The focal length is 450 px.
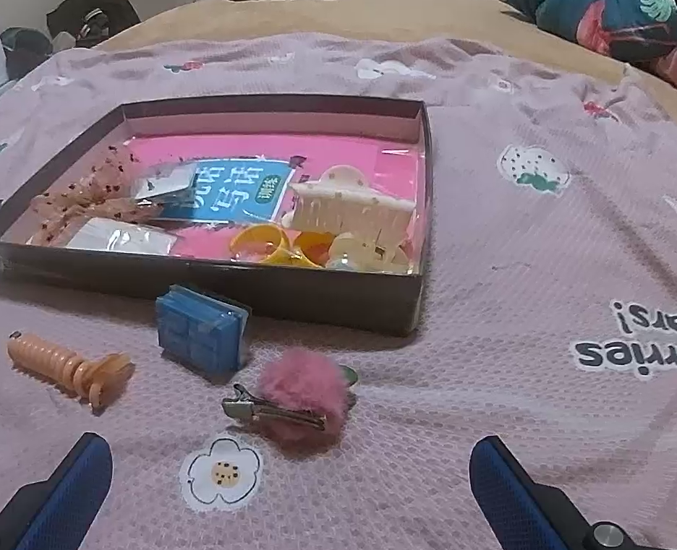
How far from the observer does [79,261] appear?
226mm

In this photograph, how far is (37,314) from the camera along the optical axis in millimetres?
233

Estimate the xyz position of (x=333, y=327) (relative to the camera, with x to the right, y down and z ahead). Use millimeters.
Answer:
(-2, 26, 225)

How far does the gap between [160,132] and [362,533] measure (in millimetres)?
405

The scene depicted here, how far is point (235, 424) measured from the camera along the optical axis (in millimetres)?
182

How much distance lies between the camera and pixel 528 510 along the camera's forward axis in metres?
0.077

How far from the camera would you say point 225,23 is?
91.1cm

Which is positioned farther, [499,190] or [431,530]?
[499,190]

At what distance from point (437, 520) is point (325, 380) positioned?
70 millimetres

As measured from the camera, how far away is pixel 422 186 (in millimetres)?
282

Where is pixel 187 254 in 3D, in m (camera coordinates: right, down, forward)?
(-0.095, -0.014, 0.270)

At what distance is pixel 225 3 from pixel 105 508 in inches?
58.44

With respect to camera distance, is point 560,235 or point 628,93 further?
point 628,93

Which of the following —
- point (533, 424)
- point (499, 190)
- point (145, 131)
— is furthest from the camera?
point (145, 131)

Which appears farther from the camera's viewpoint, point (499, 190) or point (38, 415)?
point (499, 190)

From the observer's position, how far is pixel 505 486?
8.8 centimetres

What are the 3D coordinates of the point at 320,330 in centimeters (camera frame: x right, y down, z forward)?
(-0.9, 2.8, 22.3)

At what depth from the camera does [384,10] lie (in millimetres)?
986

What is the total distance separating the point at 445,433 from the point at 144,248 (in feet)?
0.651

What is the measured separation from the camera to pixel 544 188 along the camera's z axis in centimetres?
30.3

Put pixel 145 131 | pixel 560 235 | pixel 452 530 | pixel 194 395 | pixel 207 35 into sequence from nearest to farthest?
1. pixel 452 530
2. pixel 194 395
3. pixel 560 235
4. pixel 145 131
5. pixel 207 35

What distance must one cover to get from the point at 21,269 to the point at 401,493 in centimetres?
27.1

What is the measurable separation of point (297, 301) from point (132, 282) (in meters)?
0.096
